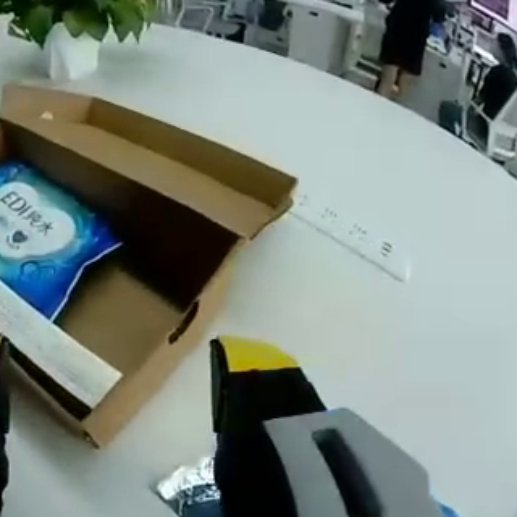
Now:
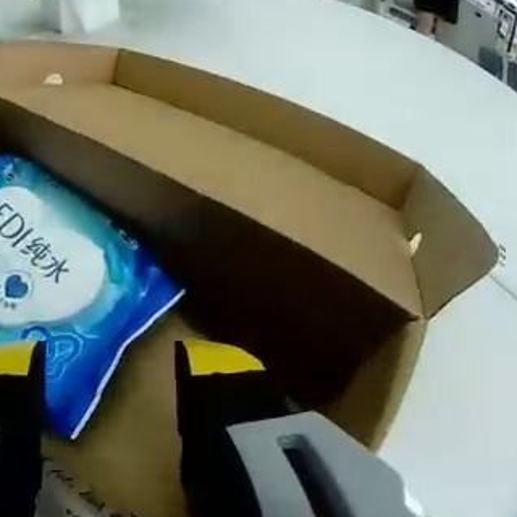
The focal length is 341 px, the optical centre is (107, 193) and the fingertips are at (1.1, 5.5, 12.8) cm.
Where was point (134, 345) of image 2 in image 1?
[88, 268]
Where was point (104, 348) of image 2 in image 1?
[72, 271]
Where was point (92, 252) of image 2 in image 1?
[67, 219]
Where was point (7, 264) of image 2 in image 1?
[13, 224]
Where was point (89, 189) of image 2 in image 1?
[66, 184]
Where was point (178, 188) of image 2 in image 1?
[118, 179]
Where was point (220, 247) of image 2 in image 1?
[140, 211]
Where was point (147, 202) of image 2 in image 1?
[102, 190]
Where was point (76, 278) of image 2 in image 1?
[57, 233]
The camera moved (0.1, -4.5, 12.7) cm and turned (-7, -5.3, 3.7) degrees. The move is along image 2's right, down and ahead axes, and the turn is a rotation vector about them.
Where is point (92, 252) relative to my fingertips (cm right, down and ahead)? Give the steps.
Match in image 1: (67, 219)
Lens distortion: small
With the camera's turn undone = (67, 219) rotated by (7, 5.3, -3.7) degrees = (99, 179)
Parallax in y = 179 − 252 = -73 px
Pixels from centre = 179 − 193 = -14 px
Depth = (focal length × move down − pixels from centre × move ahead) ÷ parallax = (341 × (-4.5) − (-14) × 12.7) ÷ (-73) = (-1534.5 − (-177.8)) ÷ (-73) = -1356.7 ÷ (-73) = 18.6 cm
Right of the camera = (x − centre x) × depth ÷ focal length = (92 − 107) × 18.6 ÷ 341 = -0.8 cm
Down from the camera = (y − centre y) × depth ÷ focal length = (252 − 193) × 18.6 ÷ 341 = 3.2 cm
Offset = (right, down, depth) − fingertips = (-0.8, 3.2, 18.6) − (1.1, 5.5, 12.8) = (-1.9, -2.3, 5.8) cm
Between the fingers? no
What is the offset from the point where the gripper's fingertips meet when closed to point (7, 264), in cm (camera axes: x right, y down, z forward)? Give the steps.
Match in image 1: (13, 224)
Lens distortion: small
With the camera's turn undone = (13, 224) rotated by (7, 5.3, -3.7) degrees = (47, 187)
Parallax in y = 187 − 264 = -77 px
Pixels from centre = 187 − 193 = -6 px
Depth = (focal length × move down − pixels from centre × move ahead) ÷ parallax = (341 × (-4.5) − (-6) × 12.7) ÷ (-77) = (-1534.5 − (-76.2)) ÷ (-77) = -1458.3 ÷ (-77) = 18.9 cm
Right of the camera ≈ -5.8 cm
Down from the camera ≈ 4.1 cm
Offset = (right, down, depth) − fingertips = (-5.8, 4.1, 18.9) − (1.1, 5.5, 12.8) = (-6.9, -1.4, 6.1) cm
Between the fingers? no
